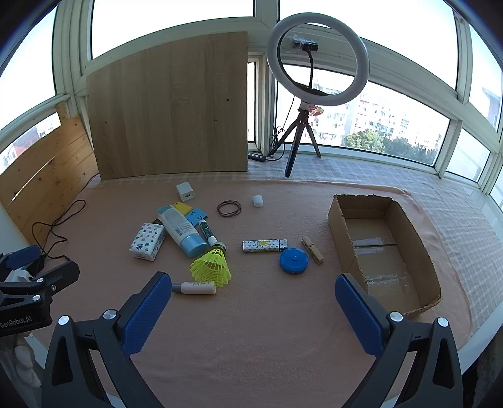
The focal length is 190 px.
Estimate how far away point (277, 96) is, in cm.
52.3
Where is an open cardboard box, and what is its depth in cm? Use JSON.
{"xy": [382, 247], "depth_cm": 34.0}
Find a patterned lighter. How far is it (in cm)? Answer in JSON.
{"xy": [264, 245], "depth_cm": 34.8}
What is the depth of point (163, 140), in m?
0.49
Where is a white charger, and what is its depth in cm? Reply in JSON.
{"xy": [185, 191], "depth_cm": 44.7}
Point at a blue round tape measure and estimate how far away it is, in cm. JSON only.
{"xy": [294, 260], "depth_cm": 31.8}
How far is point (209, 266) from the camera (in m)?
0.28
